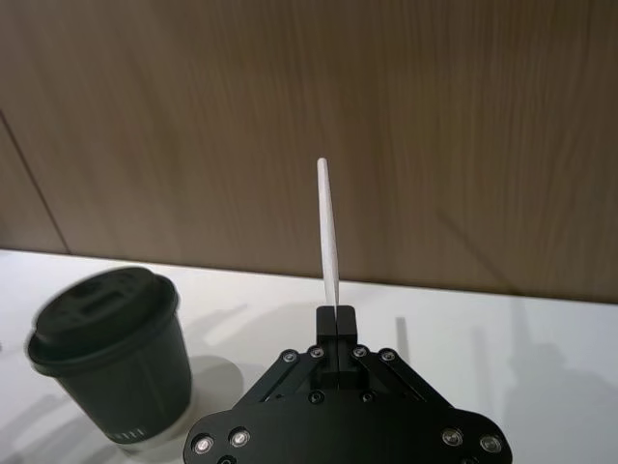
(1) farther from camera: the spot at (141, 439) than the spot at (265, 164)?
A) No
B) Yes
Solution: A
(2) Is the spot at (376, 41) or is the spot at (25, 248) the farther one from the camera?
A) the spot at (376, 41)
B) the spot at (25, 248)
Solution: B
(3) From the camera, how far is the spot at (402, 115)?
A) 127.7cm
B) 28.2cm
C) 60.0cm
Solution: B
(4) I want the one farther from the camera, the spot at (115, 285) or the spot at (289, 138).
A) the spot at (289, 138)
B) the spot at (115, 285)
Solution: A
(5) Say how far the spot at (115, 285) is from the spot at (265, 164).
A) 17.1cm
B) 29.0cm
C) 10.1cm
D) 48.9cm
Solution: A
